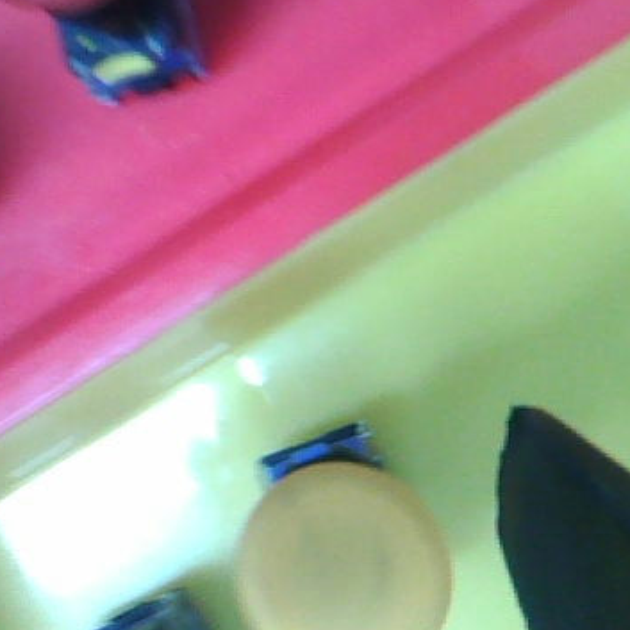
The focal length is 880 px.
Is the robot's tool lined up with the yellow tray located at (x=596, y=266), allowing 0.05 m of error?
No.
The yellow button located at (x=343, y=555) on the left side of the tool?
No.
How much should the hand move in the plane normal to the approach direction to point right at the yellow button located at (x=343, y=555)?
Right: 0.017 m, then down: 0.034 m.
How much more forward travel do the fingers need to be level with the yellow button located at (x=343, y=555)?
0.027 m.
